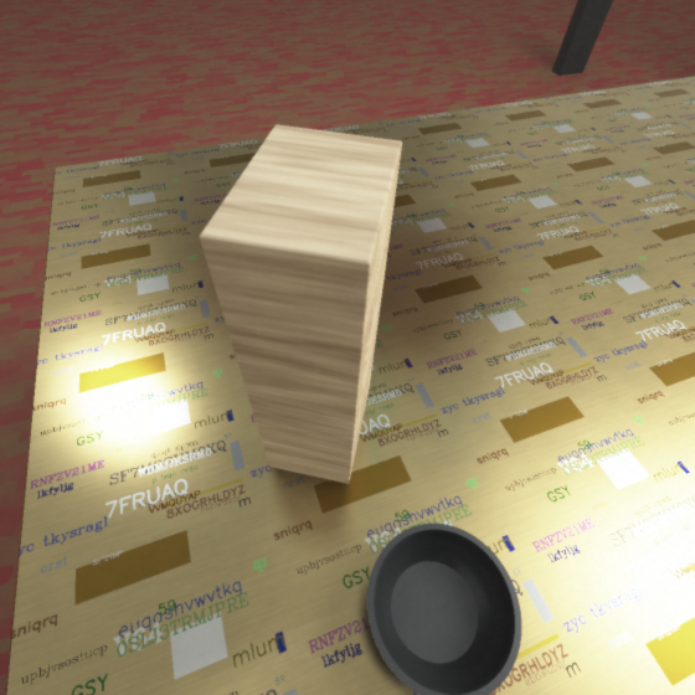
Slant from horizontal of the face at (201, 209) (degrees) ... 0 deg
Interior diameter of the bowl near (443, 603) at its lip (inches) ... 3.1 inches
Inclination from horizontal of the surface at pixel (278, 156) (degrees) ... 0 deg
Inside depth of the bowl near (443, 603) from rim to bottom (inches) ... 1.1 inches
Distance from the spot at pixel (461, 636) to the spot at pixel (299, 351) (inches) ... 8.0 inches
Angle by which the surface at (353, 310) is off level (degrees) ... 90 deg
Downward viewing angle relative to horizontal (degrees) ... 52 deg
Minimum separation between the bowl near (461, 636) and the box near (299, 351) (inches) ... 2.0 inches
